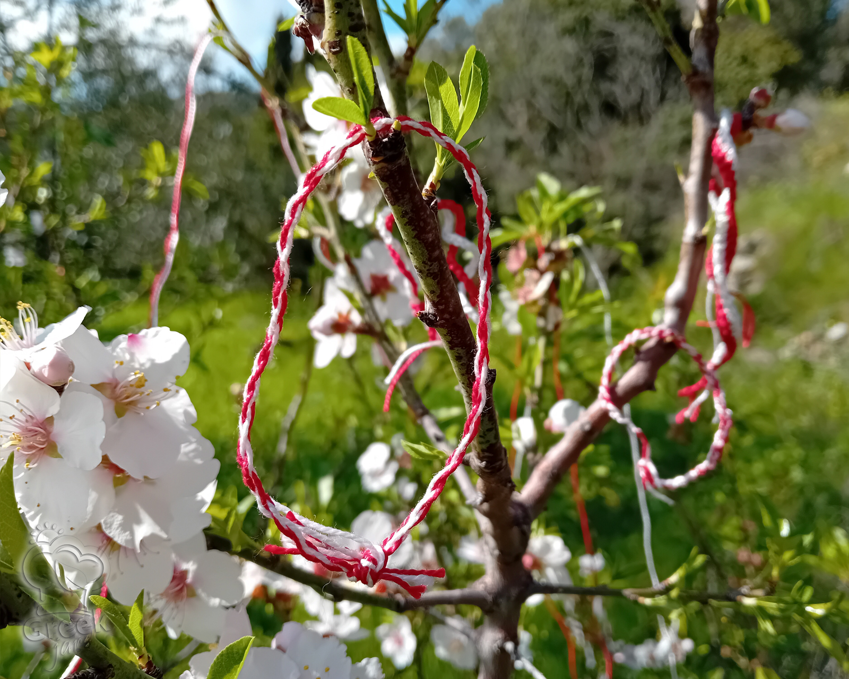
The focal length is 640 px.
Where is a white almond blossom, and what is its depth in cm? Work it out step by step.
Position in the image: (138, 395)
Edges: (115, 338), (165, 470)
Size in pixels = √((165 − 115)² + (470 − 338)²) = 141 px
Real size ≈ 3.3 cm
Distance from the camera = focal length × real size / size in pixels = 640 × 3.3 / 141 = 15.0 cm
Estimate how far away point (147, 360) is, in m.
0.150
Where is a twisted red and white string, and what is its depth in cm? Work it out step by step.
Position in the image: (294, 524)
Edges: (341, 571), (399, 116)
Size in pixels = √((399 − 341)² + (571 − 116)²) = 459 px
Real size ≈ 8.8 cm
Distance from the camera = focal length × real size / size in pixels = 640 × 8.8 / 459 = 12.3 cm
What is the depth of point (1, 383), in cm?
12.8
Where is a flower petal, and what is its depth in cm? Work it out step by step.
Position in the image: (80, 429)
Edges: (77, 391), (81, 469)
Size in pixels = √((81 − 77)² + (469 − 391)²) = 78 px
Real size ≈ 1.6 cm
Distance from the camera = focal length × real size / size in pixels = 640 × 1.6 / 78 = 13.1 cm
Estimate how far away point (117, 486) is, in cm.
14.7
